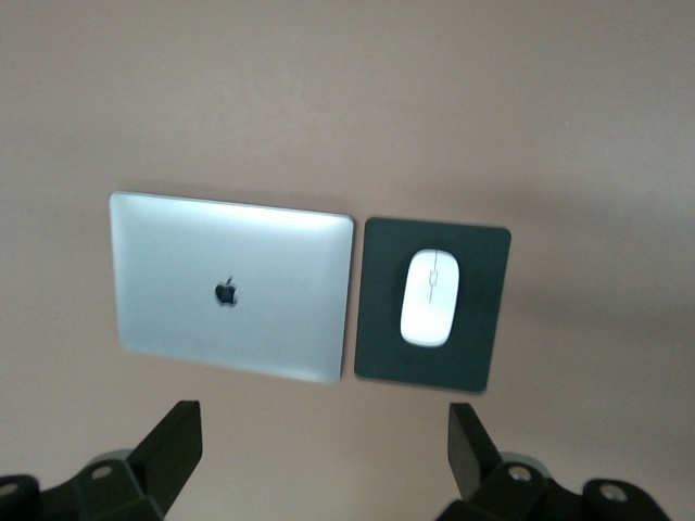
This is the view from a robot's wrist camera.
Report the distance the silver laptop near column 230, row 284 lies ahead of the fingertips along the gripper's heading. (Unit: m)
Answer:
Approximately 0.355 m.
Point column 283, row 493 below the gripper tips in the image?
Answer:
Yes.
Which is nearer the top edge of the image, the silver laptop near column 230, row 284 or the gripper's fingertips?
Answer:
The silver laptop near column 230, row 284 is closer to the top edge than the gripper's fingertips.
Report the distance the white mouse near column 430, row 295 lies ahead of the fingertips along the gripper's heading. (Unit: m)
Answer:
Approximately 0.318 m.
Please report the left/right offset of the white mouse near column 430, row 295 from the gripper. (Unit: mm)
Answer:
Probably 100 mm right.
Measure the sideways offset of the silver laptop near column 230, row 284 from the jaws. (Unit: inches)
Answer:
I'd say 5.4 in left.
